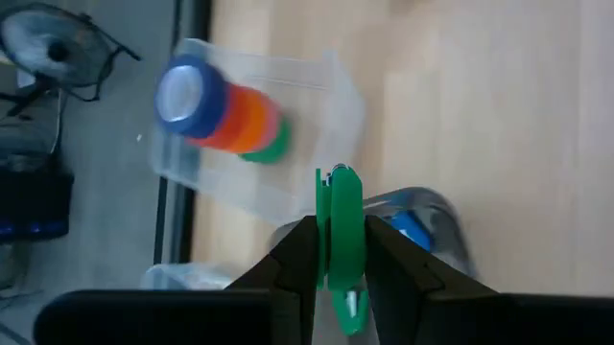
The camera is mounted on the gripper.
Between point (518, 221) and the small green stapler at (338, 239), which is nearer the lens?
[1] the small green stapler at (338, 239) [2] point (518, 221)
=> 1
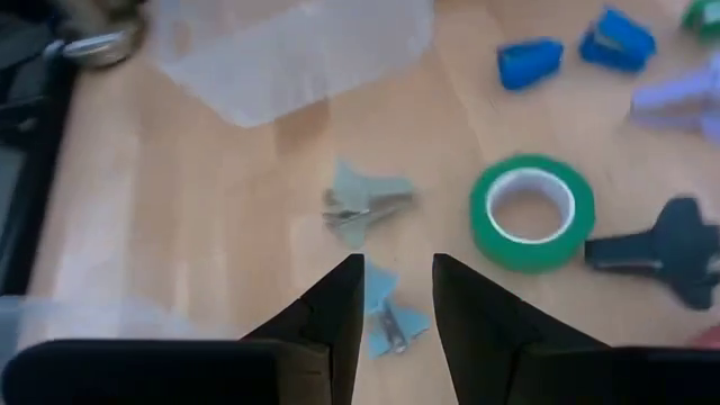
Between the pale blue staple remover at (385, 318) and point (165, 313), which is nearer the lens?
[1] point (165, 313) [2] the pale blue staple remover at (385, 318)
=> 2
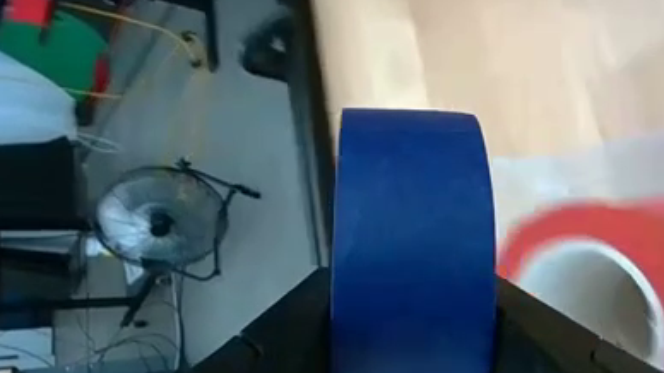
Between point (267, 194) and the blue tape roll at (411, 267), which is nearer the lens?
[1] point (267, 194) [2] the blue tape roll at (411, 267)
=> 2
